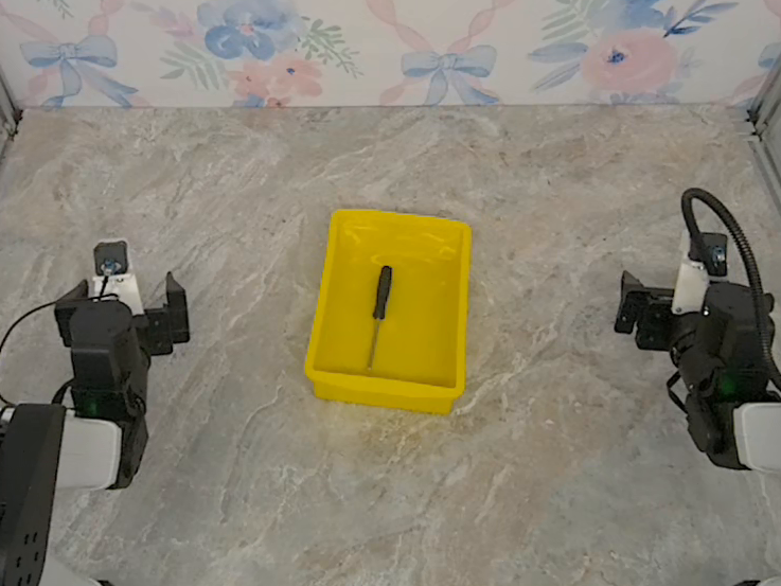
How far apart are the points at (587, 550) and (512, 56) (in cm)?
67.6
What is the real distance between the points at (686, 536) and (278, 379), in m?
0.477
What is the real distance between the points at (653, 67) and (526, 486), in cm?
66.8
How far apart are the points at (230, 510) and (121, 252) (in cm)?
30.8
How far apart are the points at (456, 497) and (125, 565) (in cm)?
35.7
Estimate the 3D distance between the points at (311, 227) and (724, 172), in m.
0.608
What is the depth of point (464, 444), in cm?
90.3
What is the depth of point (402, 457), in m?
0.895
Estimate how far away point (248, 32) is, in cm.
115.5
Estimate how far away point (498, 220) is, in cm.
110.3
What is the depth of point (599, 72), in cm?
120.3
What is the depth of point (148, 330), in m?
0.853
